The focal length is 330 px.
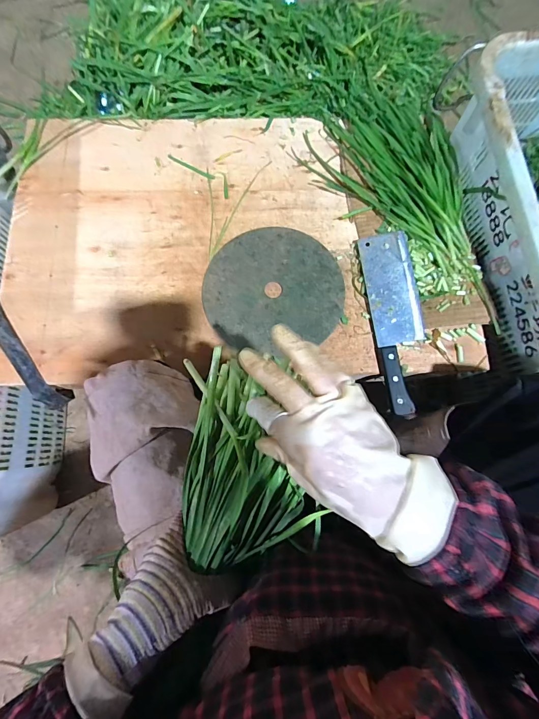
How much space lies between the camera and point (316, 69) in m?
0.703

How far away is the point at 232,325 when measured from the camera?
0.495 meters

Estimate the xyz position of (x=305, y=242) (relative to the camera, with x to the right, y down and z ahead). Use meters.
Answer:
(0.057, -0.182, 0.521)

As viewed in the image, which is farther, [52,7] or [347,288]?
[52,7]

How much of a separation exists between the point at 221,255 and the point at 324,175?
219 mm

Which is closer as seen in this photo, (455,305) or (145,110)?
(455,305)

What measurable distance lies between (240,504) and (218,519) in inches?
0.95

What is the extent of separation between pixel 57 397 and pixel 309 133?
585 mm

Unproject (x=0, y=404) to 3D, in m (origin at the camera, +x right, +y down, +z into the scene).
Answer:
(-0.402, 0.067, 0.500)

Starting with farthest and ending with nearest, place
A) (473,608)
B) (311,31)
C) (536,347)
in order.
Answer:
(311,31) → (536,347) → (473,608)

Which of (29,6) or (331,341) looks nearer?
(331,341)

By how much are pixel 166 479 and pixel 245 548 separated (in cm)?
11.6

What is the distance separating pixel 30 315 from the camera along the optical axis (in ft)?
1.611

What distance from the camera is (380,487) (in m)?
0.239

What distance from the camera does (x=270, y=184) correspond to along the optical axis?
549 millimetres

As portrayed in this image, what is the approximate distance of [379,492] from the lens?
23.8 cm

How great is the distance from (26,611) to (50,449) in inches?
11.89

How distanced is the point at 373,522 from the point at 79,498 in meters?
0.644

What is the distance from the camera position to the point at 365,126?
1.810 ft

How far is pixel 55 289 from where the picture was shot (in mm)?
500

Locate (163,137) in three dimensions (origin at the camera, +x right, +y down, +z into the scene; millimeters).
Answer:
(-177, -373, 560)

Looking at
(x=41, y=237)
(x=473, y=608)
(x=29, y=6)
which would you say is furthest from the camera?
(x=29, y=6)

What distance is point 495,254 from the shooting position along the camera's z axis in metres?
0.518
